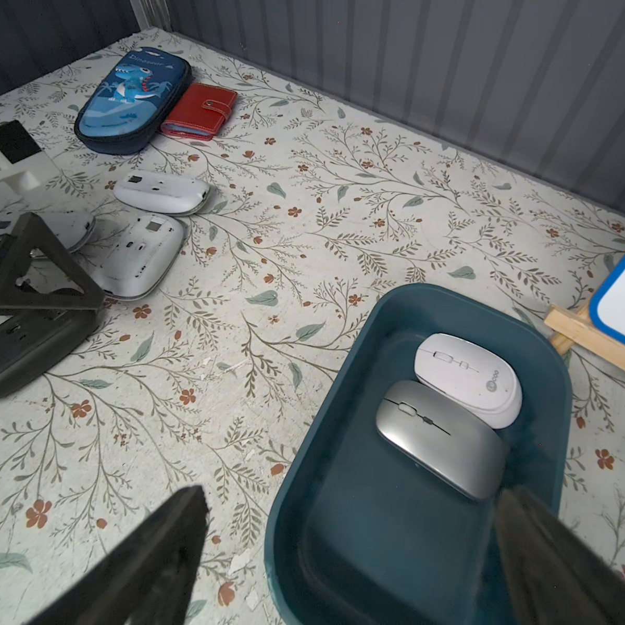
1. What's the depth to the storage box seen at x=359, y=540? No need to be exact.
Close to 0.26 metres.
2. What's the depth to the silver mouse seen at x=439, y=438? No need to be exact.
Close to 0.28 metres.
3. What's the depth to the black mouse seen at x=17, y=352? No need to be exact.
Close to 0.30 metres.
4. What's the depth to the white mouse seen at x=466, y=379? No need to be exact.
Close to 0.30 metres.
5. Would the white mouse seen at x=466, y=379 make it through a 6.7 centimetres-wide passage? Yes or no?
yes
